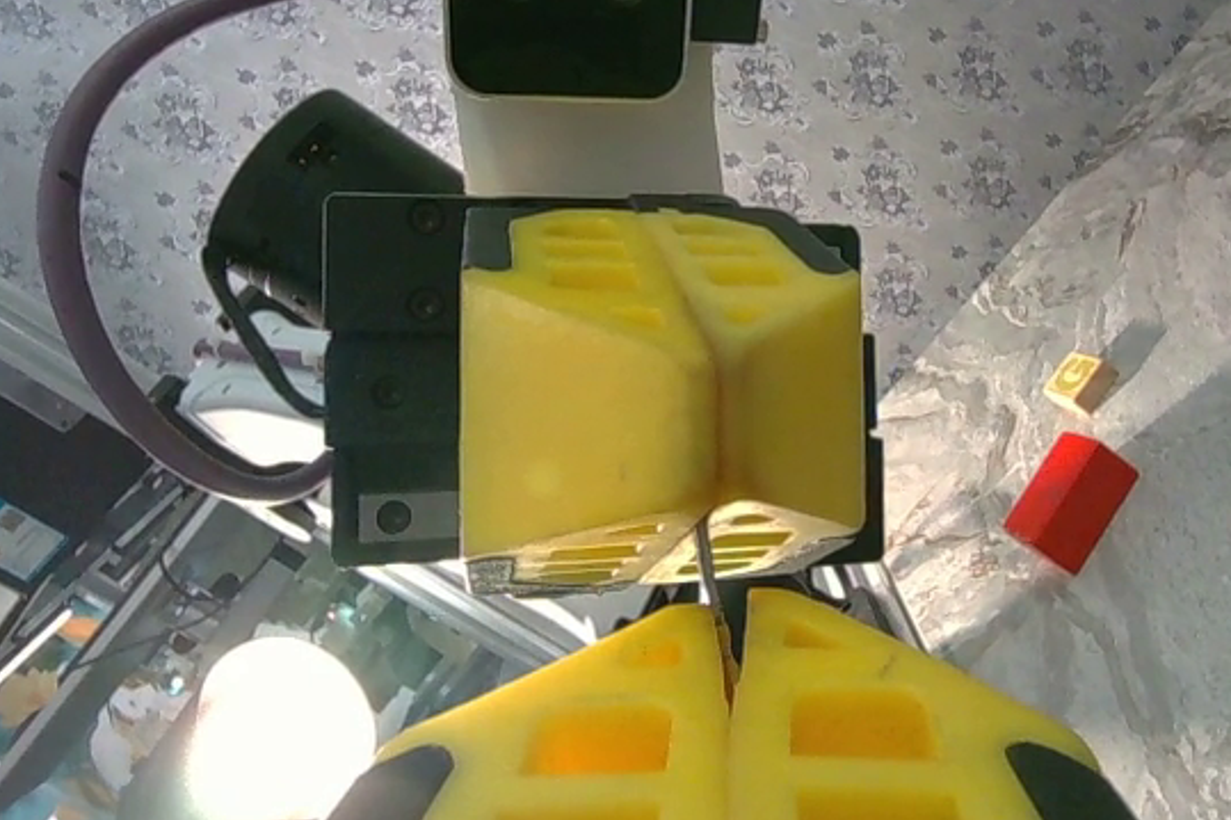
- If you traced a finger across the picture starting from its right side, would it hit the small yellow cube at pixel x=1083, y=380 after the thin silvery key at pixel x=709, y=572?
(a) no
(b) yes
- (a) no
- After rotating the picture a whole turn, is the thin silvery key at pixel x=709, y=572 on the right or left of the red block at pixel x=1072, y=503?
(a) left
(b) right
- (a) left
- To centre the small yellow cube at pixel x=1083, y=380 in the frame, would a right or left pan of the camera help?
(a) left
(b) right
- (b) right
